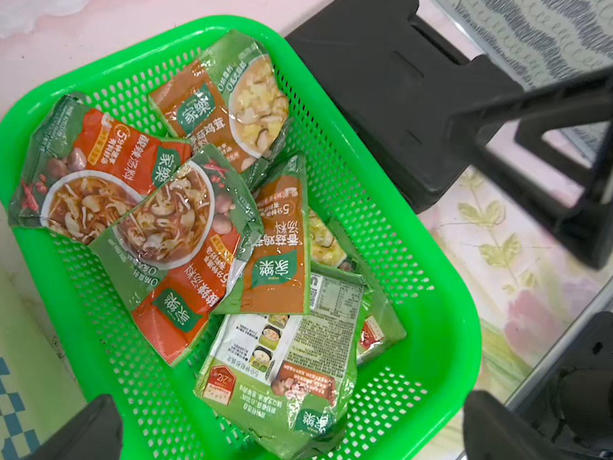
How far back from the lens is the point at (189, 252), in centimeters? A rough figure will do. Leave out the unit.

33

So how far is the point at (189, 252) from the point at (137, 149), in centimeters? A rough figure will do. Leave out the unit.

11

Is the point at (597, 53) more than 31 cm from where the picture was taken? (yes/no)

yes

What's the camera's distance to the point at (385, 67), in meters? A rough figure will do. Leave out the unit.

0.39

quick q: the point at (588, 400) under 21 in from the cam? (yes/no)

yes

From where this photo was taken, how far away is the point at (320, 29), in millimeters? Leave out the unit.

388

